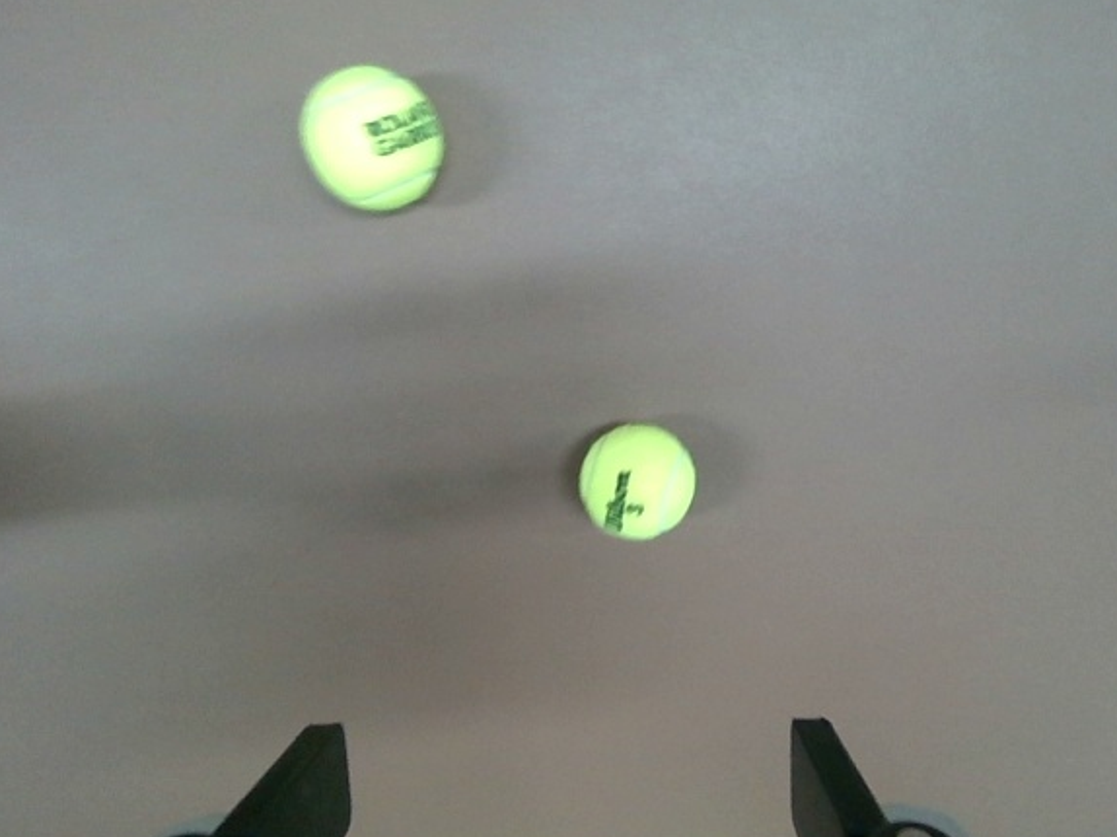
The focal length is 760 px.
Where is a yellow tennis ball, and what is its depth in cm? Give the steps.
Pixel: (370, 131)
Edges: (312, 168), (432, 108)
Apparent size = √((432 - 312)² + (168 - 108)²) = 134 px
Real size ≈ 6.8 cm
Depth = focal length × real size / apparent size = 760 × 6.8 / 134 = 38.6 cm
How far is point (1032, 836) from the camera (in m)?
0.590
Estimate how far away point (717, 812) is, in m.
0.578
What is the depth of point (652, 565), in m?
0.509
